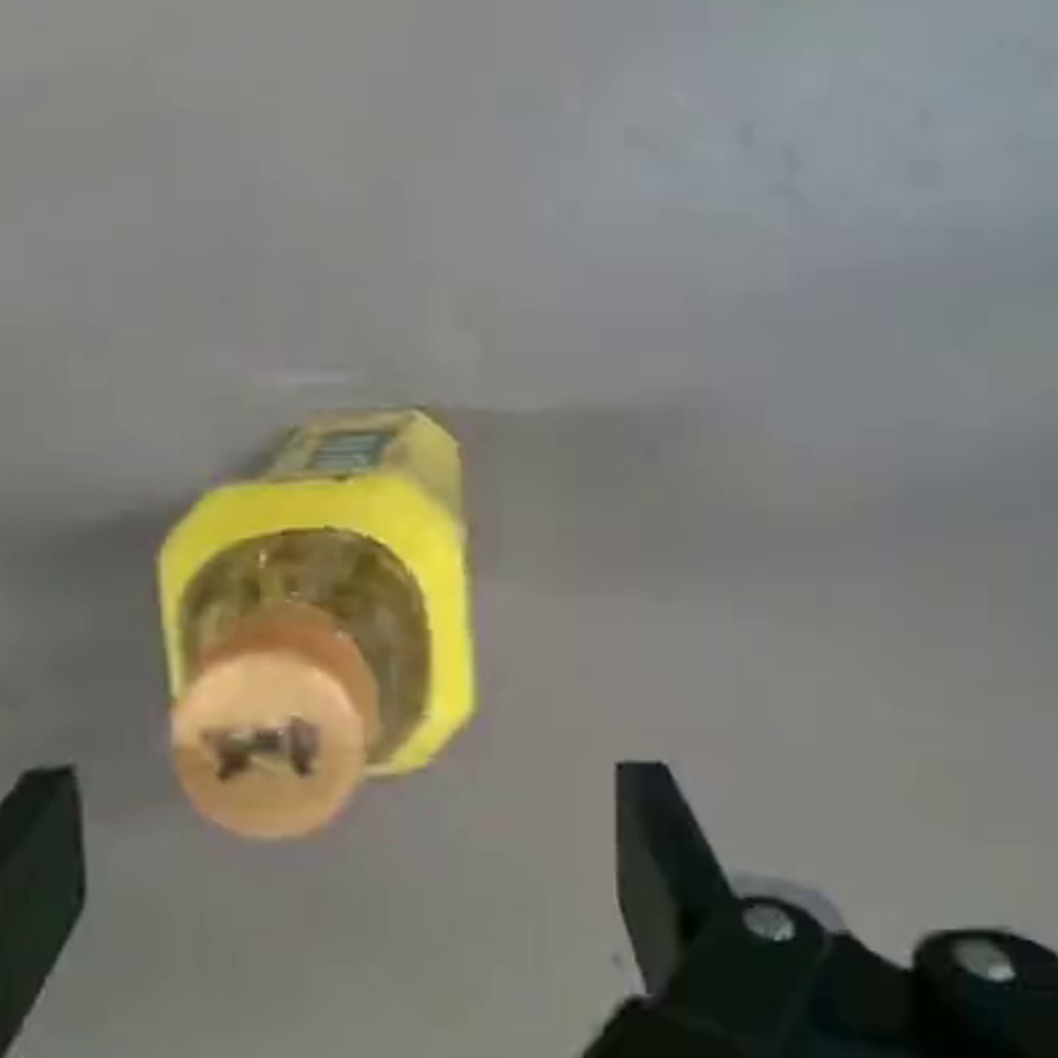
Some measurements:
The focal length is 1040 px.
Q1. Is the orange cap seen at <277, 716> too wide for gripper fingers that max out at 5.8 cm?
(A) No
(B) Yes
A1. A

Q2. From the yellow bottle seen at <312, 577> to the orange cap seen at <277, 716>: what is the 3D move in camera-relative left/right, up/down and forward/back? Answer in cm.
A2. 0.2 cm left, 1.6 cm down, 3.1 cm back

